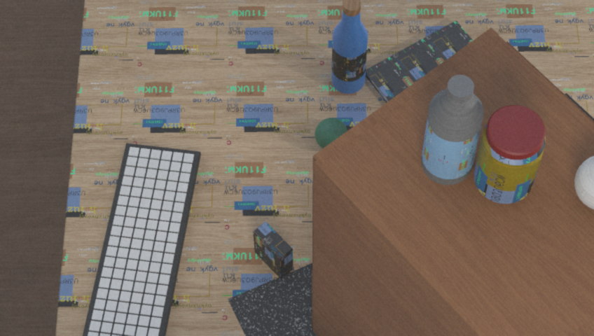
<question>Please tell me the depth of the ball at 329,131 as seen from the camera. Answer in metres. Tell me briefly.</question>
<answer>2.30 m from the camera.</answer>
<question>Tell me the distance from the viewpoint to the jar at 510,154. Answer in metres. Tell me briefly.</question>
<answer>I'd say 1.55 m.</answer>
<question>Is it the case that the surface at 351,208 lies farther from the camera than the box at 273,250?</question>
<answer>No</answer>
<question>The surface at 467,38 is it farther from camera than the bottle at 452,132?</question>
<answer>Yes</answer>
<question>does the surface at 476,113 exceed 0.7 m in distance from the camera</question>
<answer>Yes</answer>
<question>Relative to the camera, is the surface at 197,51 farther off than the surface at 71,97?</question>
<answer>No</answer>
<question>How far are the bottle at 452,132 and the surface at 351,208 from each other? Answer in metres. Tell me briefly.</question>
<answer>The distance is about 0.18 m.</answer>
